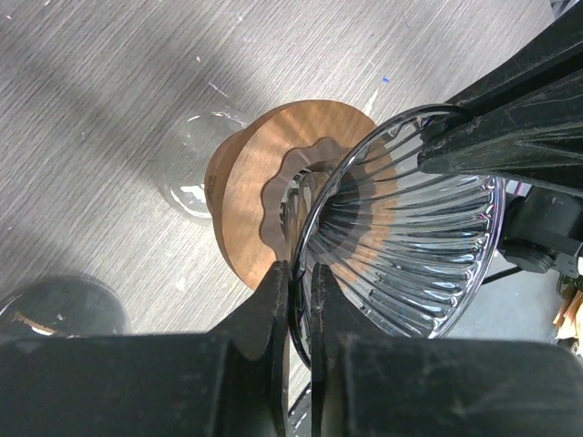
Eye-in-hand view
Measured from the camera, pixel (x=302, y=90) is 0.330 m away.
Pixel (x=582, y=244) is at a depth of 0.330 m.
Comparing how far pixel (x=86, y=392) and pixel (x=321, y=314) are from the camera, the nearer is pixel (x=86, y=392).
